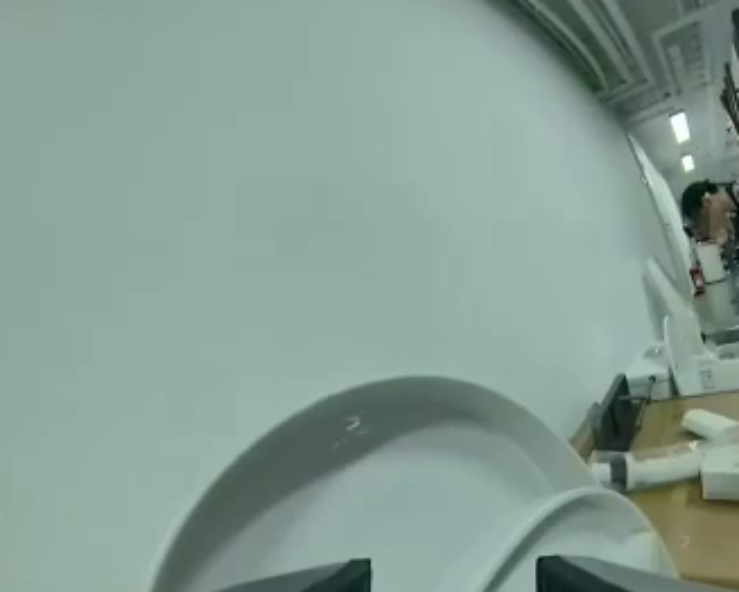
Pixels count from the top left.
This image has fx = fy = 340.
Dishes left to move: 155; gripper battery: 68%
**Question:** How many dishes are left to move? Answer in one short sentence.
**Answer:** There are 155 dishes left to move.

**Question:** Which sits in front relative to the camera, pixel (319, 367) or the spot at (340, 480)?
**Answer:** spot at (340, 480)

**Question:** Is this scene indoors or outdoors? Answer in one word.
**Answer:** Indoors

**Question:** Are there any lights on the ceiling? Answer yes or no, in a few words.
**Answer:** Yes, lights are visible.

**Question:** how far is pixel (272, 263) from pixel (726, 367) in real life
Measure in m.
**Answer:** 1.97

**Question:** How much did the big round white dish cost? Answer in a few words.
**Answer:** Can't tell from the photo.

